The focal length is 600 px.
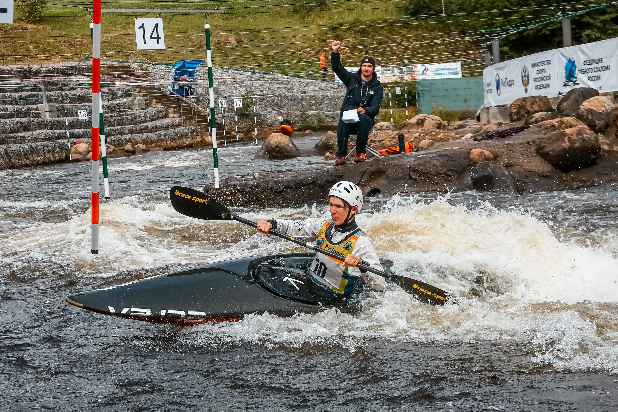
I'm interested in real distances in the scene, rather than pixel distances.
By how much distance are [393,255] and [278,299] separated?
7.17 ft

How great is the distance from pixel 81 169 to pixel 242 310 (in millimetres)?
10452

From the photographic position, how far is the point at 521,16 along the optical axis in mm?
24531

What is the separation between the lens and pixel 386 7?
30438 millimetres

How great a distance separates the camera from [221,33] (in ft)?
88.0

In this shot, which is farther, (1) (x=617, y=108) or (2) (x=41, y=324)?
(1) (x=617, y=108)

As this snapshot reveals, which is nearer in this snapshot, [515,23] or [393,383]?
[393,383]

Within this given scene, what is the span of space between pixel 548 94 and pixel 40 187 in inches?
380

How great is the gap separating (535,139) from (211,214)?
5.87 metres

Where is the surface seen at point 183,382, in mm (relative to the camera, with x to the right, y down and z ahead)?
(-679, 957, 3244)

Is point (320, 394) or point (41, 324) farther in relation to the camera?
point (41, 324)

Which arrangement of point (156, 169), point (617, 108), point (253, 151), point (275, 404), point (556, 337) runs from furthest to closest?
point (253, 151) → point (156, 169) → point (617, 108) → point (556, 337) → point (275, 404)

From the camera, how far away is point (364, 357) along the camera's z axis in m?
3.53

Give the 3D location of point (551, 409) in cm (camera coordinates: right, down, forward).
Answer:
(114, 95, 281)

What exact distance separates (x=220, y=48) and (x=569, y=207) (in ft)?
67.3

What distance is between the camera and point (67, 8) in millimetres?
29438

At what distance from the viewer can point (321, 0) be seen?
103ft

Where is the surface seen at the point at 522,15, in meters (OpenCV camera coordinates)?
(8.97, -8.00, 25.11)

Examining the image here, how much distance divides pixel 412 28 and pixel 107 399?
27.6 m

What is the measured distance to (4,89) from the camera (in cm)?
1769

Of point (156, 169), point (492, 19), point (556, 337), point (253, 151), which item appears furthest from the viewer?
point (492, 19)

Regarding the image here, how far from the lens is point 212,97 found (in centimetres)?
754

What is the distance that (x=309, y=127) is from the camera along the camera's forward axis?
67.7ft
